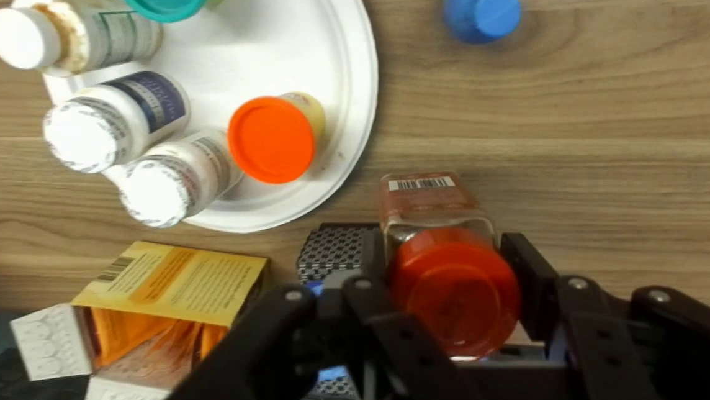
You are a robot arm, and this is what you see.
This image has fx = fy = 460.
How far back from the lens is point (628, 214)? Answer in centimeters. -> 30.2
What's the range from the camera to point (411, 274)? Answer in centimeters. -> 14.3
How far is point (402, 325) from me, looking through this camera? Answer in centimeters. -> 10.0
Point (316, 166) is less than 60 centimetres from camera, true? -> yep
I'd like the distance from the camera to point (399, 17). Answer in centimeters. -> 27.3
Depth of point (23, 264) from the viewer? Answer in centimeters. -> 40.5
